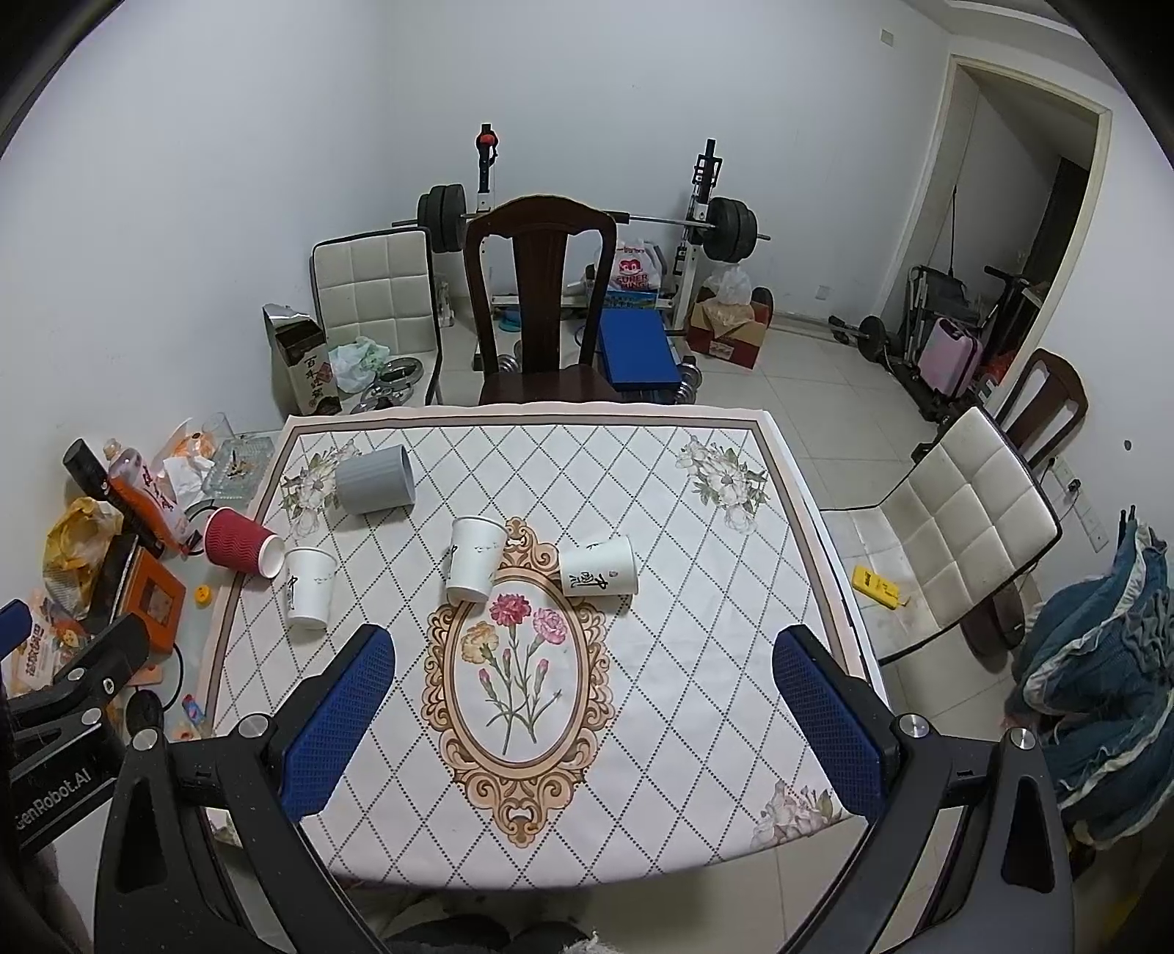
### If the arm slides the grey cup at pixel <376, 479> to the left in the image, does that move it away from or toward the white cup at pixel <599, 566>?
away from

### Which half of the photo should I crop off to remove the grey cup at pixel <376, 479>, right or left?
left

